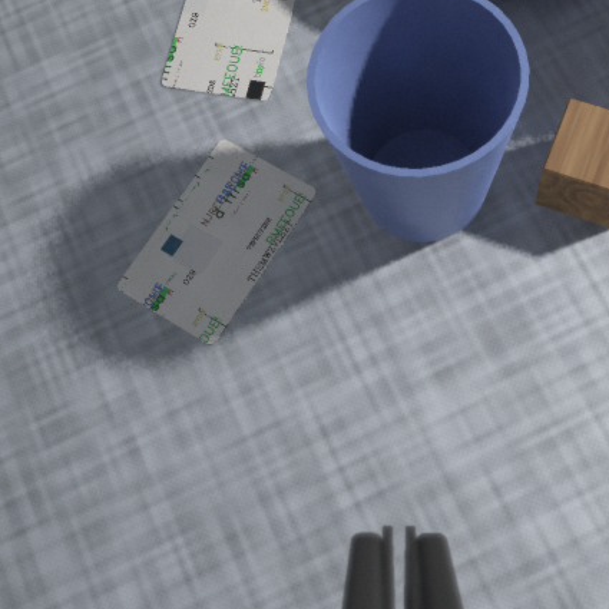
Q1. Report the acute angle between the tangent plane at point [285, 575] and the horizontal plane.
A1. 0 deg

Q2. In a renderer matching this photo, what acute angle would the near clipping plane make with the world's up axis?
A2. 70 deg

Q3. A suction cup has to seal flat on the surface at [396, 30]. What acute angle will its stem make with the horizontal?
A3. 8 deg

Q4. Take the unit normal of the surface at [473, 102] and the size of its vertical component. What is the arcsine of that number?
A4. 8 deg

